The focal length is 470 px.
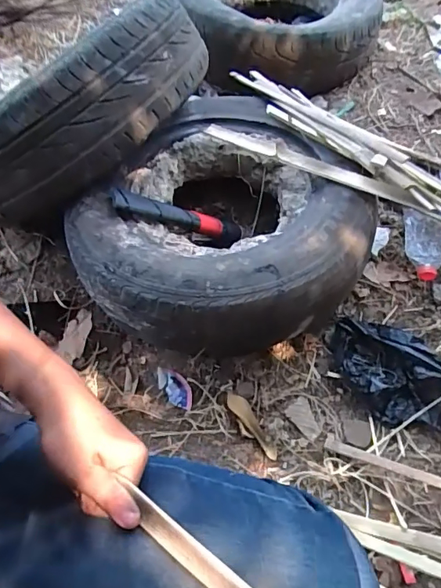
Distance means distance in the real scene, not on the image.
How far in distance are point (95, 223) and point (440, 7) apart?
73.14 inches

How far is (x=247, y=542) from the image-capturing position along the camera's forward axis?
34.4 cm

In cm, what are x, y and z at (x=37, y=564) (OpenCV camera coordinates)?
(-13.7, 20.4, 37.8)

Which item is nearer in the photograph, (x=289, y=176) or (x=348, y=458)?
(x=348, y=458)

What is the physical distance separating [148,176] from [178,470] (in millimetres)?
703

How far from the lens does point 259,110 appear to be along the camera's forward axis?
1.068m

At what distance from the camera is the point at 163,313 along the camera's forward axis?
0.753 meters

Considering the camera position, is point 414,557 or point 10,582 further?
point 414,557

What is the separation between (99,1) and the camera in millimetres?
1899

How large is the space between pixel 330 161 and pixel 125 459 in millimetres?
743

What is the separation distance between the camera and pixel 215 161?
1.031 meters

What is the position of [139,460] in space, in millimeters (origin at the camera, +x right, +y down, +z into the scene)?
(-65, 134, 395)

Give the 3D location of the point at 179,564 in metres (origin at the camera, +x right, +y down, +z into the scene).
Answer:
(-0.028, 0.187, 0.342)

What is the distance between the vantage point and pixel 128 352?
94.0 cm

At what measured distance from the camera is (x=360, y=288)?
955mm

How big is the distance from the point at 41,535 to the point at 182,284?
416mm

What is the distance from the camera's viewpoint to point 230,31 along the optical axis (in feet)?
4.373

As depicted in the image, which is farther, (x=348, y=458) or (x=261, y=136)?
(x=261, y=136)

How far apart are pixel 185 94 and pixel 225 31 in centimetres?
53.0

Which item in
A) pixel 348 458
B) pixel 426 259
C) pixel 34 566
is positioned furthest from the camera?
pixel 426 259

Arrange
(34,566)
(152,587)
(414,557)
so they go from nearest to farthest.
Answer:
(152,587) → (34,566) → (414,557)

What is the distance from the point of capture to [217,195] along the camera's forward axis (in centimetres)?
109.6

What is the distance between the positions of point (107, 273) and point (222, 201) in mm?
418
